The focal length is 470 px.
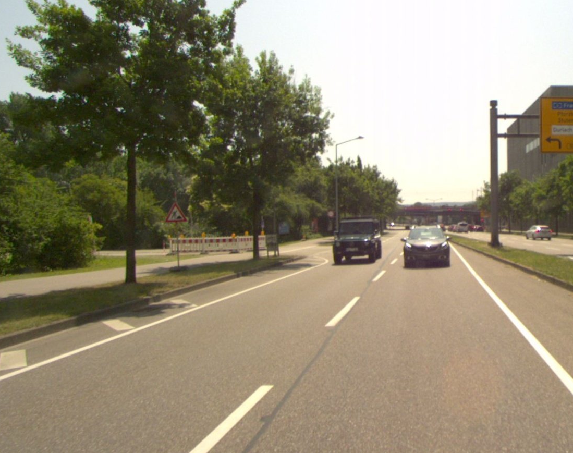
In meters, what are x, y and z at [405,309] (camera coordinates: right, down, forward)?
(2.37, 1.64, 9.02)

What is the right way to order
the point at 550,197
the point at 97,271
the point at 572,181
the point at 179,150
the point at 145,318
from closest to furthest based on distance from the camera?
the point at 145,318, the point at 179,150, the point at 97,271, the point at 572,181, the point at 550,197

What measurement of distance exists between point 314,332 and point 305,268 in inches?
471

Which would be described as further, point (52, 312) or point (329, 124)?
point (329, 124)

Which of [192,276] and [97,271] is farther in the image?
[97,271]

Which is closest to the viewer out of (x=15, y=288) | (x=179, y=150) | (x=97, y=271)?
(x=179, y=150)

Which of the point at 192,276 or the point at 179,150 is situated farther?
the point at 192,276

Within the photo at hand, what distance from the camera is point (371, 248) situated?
786 inches

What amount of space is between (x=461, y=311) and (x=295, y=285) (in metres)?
6.49

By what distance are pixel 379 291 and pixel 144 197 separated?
38.3 metres

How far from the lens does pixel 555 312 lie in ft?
24.7

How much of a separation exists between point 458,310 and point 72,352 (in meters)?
6.13

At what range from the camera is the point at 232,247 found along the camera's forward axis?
38319mm

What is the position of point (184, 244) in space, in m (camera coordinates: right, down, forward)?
(-6.42, 1.29, 36.78)

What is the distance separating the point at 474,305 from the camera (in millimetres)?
8884

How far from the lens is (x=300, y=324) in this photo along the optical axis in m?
8.59

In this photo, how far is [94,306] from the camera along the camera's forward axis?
36.9 ft

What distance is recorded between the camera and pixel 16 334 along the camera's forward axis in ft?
29.0

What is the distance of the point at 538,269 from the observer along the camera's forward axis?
12407mm

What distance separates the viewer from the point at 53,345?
28.0 feet

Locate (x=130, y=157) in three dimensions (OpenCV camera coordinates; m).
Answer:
(-3.62, -1.72, 13.51)

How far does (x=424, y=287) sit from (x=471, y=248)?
15.6 meters

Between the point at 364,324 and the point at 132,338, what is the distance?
12.2 feet
